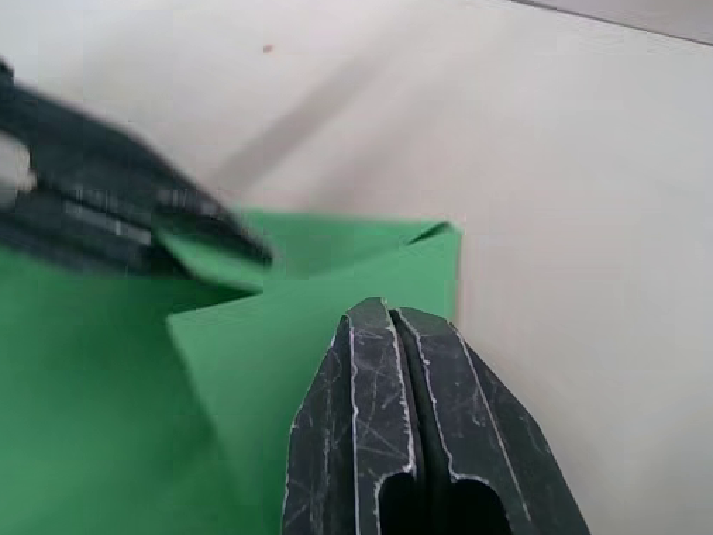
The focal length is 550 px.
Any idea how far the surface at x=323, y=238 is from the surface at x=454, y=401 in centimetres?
8.4 centimetres
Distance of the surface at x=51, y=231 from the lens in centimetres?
11.3 centimetres
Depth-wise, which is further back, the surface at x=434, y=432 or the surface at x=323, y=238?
the surface at x=323, y=238
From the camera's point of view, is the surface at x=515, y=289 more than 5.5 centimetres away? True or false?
true
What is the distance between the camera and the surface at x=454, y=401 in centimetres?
6.6 centimetres
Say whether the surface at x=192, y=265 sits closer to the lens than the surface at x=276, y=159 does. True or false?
true
